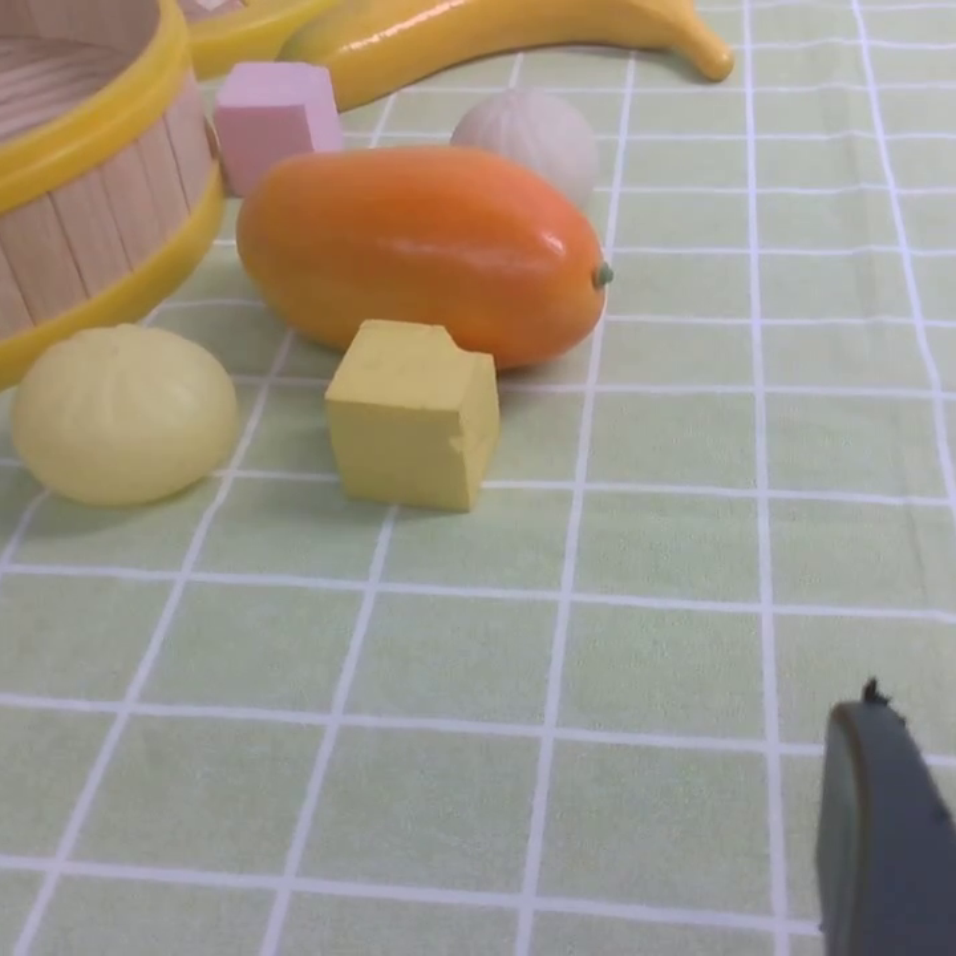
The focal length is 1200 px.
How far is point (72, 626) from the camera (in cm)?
29.7
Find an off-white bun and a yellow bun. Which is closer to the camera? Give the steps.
Off-white bun: pixel (522, 124), depth ~ 38.1 cm
Yellow bun: pixel (126, 393), depth ~ 30.8 cm
Compare the depths: 30.8 < 38.1
Closer to the camera: yellow bun
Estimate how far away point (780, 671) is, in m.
0.268
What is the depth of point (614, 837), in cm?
24.3
